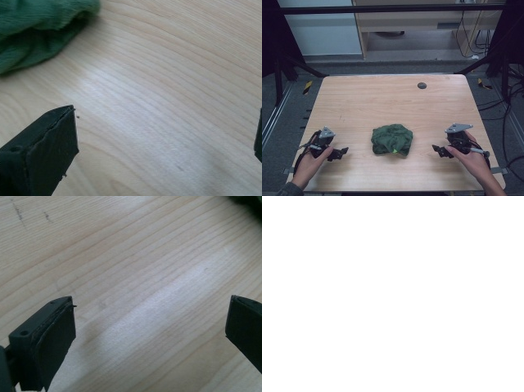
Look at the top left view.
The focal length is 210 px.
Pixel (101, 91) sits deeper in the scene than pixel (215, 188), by 4 cm.
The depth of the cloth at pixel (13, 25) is 14 cm.
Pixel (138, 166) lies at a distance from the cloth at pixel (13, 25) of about 12 cm.
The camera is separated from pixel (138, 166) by 13 cm.
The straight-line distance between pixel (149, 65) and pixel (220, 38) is 7 cm.
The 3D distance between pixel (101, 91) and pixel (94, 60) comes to 3 cm.
